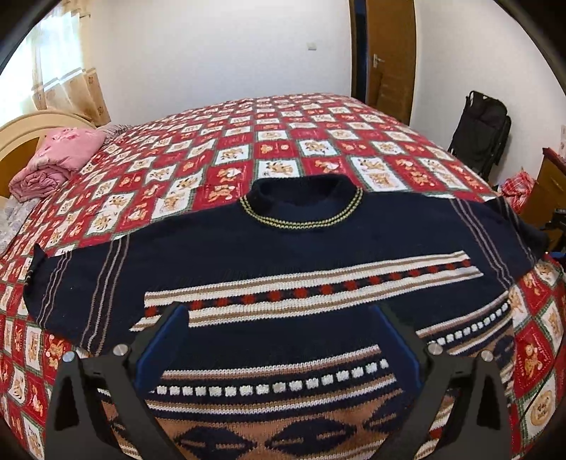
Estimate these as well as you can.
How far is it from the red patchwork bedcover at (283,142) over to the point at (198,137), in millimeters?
roughly 275 millimeters
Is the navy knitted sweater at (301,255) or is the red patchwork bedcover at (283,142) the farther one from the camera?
the red patchwork bedcover
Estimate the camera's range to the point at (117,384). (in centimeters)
roughly 4.4 centimeters
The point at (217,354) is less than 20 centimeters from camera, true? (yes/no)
yes
